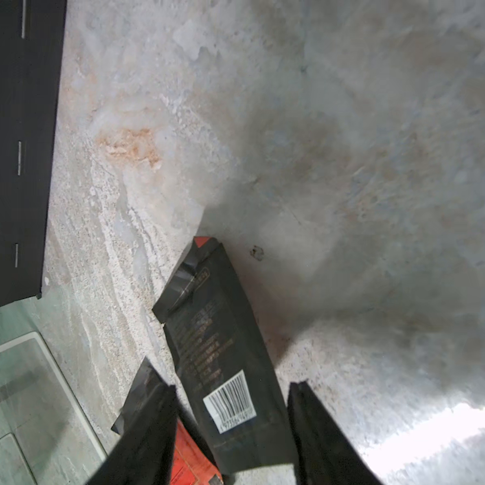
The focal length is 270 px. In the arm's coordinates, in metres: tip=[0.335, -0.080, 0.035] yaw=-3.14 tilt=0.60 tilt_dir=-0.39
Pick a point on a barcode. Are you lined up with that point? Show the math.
Barcode: pixel (230, 402)
Where the gripper would land, going straight down: (240, 381)
Error right in the picture ≈ -0.004 m
Error up in the picture ≈ -0.011 m
Picture right, in the arm's axes = (cos(yaw), sin(yaw)) = (cos(-3.14), sin(-3.14)) = (-1.000, -0.002)
Picture up, in the arm's axes = (-sin(yaw), cos(yaw)) = (0.002, -1.000)
Move = error right × picture right + error up × picture up = -0.004 × (-1.000, -0.002) + (-0.011) × (0.002, -1.000) = (0.004, 0.011) m
New position = tip + move = (0.335, -0.080) + (0.004, 0.011) = (0.339, -0.069) m
Distance to move = √(0.004² + 0.011²) = 0.012 m
Lined up (within 0.02 m)? 0.012 < 0.02, so yes
